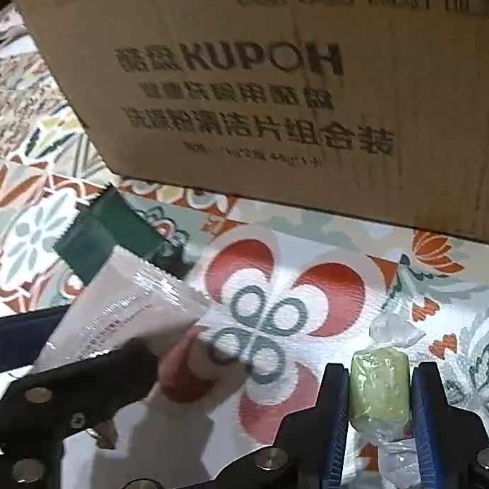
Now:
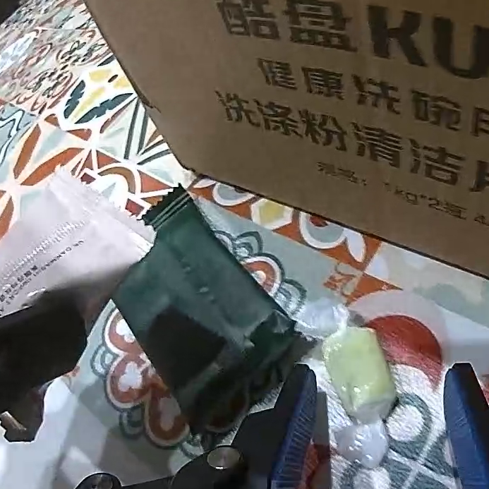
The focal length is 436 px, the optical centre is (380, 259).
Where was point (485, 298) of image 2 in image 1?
[304, 221]
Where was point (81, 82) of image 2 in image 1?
[37, 129]
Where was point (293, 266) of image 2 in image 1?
[182, 222]
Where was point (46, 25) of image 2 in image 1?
[1, 88]
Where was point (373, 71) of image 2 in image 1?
[191, 78]
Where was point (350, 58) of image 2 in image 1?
[180, 73]
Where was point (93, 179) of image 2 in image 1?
[51, 194]
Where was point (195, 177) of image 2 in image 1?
[121, 179]
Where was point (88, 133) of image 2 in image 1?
[45, 164]
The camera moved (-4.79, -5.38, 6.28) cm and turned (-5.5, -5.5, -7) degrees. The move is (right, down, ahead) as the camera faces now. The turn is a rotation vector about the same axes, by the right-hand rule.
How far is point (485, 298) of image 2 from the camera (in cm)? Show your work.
Match in image 1: (304, 221)
Lens distortion: small
Corrected for the turn = (304, 221) rotated by (5.5, 5.5, 7) degrees = (353, 173)
Parallax in x = 353 − 485 = -132 px
Pixels from centre = 353 − 380 = -27 px
Depth = (focal length × move right − pixels from centre × move ahead) / parallax = (436 × (-4.79) − (-27) × 6.28) / (-132) = (-2088.44 − (-169.56)) / (-132) = -1918.88 / (-132) = 14.5 cm
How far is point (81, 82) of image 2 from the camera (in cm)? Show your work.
Match in image 1: (37, 129)
Lens distortion: too large to triangulate
Depth ≈ 24.3 cm
